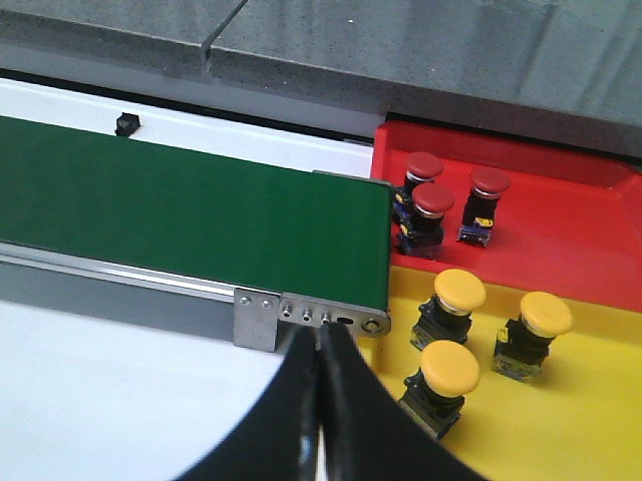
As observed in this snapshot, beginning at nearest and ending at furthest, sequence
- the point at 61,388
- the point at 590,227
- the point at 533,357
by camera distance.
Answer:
the point at 61,388 < the point at 533,357 < the point at 590,227

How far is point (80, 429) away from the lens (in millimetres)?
334

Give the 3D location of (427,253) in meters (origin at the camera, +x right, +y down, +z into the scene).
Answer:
(0.104, 0.023, 0.468)

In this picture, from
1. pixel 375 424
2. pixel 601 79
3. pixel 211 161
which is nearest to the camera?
pixel 375 424

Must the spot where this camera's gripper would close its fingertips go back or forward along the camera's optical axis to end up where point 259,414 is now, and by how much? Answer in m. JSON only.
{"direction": "back", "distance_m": 0.040}

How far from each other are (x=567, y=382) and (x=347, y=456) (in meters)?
0.401

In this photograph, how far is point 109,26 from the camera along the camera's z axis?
0.579 meters

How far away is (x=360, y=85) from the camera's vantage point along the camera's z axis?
0.574 meters

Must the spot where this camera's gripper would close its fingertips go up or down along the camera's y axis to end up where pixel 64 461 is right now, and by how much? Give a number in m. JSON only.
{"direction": "down", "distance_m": 0.117}

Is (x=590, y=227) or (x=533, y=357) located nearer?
(x=533, y=357)

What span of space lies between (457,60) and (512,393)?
1.374 ft

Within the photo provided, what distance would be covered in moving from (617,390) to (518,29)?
1.809 ft

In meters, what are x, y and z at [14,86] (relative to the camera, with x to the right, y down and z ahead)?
(-0.391, -0.184, 0.642)

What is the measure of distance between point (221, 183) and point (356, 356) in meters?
0.353

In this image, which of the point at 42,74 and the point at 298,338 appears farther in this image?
the point at 42,74

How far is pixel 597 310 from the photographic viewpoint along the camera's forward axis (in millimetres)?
430

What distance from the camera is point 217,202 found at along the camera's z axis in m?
0.412

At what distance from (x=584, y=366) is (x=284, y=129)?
42.6 cm

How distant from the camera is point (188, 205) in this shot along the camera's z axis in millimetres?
405

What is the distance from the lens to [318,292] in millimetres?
354

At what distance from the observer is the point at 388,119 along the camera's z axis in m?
0.608

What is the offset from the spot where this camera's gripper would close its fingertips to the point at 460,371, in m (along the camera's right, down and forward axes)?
(0.086, 0.057, 0.192)

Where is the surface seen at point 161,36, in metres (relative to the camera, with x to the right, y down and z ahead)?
(-0.181, -0.222, 0.574)

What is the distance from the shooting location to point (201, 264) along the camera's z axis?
36.1 centimetres

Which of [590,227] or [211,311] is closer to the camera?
[211,311]

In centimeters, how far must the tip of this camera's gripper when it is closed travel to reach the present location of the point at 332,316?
23.7

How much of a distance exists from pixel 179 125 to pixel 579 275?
1.588 feet
